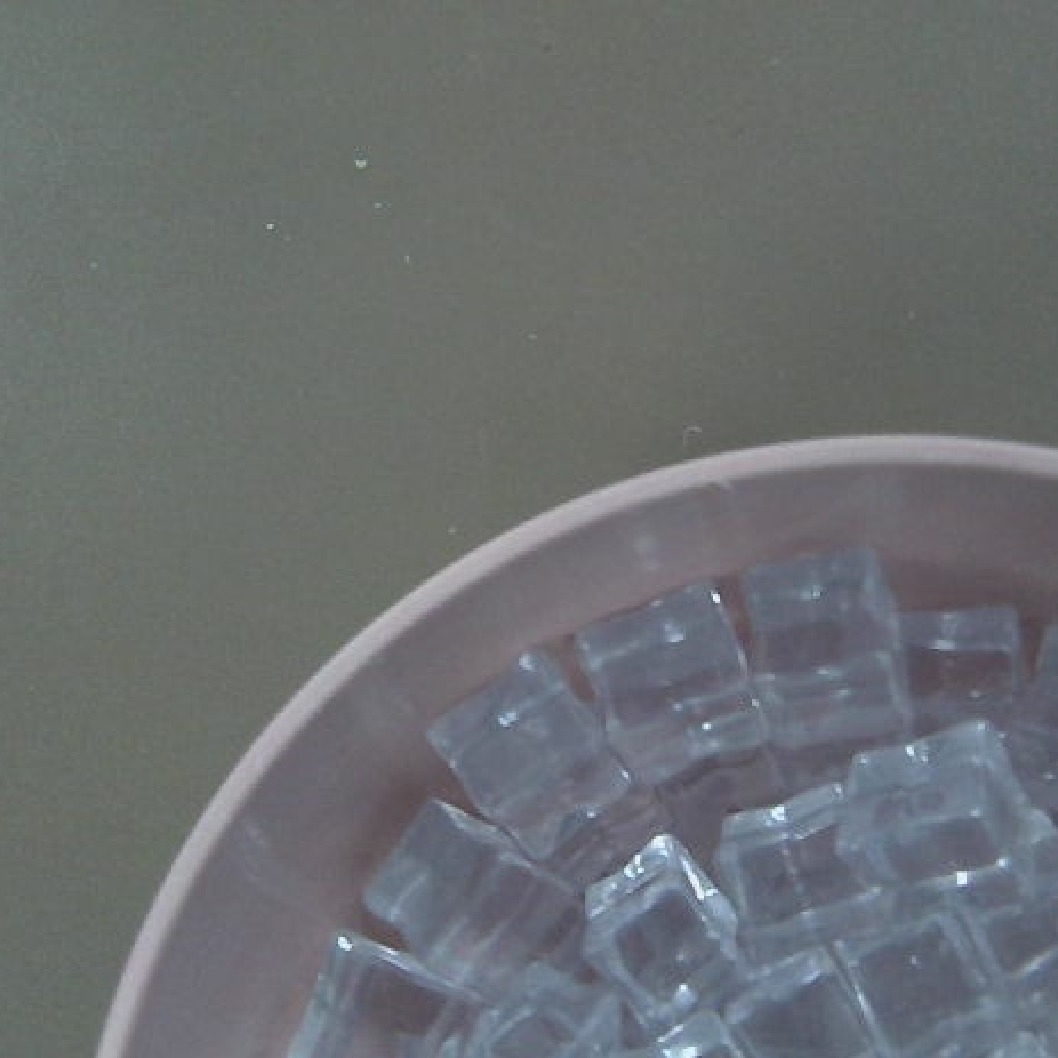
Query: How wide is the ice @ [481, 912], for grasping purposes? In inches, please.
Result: It measures about 1.1in.
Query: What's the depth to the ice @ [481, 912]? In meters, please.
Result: The ice @ [481, 912] sits about 0.168m away.
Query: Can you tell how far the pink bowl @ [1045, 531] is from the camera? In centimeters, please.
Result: Somewhere near 14.1cm.
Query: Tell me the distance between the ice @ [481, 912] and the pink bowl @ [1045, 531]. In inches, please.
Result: About 4.0in.
